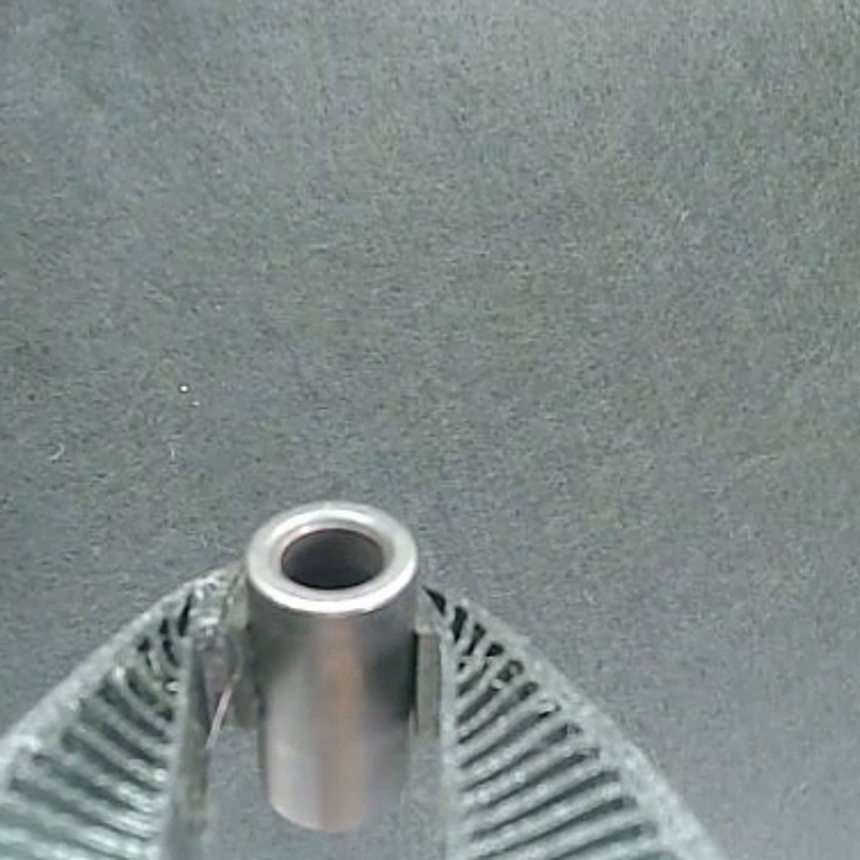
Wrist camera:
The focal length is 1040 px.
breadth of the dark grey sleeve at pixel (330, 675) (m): 0.020
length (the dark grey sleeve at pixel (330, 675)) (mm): 42
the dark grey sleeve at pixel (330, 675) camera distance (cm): 11.6
